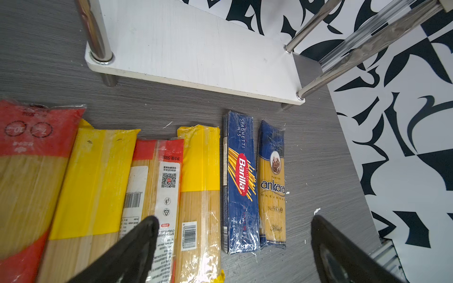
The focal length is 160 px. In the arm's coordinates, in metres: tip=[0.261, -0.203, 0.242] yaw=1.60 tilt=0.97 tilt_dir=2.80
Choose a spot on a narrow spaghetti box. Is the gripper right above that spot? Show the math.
Narrow spaghetti box: at (241, 215)
Where the gripper would land: (173, 217)
Gap right in the image ≈ 0.126 m
Gap up in the image ≈ 0.000 m
Image right, in the arm's axes = (cos(yaw), sin(yaw)) = (cos(1.60), sin(1.60)) = (-0.029, 1.000)
Image up, in the arm's axes = (-sin(yaw), cos(yaw)) = (-1.000, -0.029)
Move = gap right * image right + gap up * image up = 0.126 * (-0.029, 1.000) + 0.000 * (-1.000, -0.029) = (-0.004, 0.126) m
New position = tip + move = (0.261, -0.203) + (-0.004, 0.126) = (0.257, -0.077) m
Distance to move = sqrt((-0.004)^2 + 0.126^2) = 0.126 m
Lined up (within 0.02 m)? 0.126 >= 0.02, so no
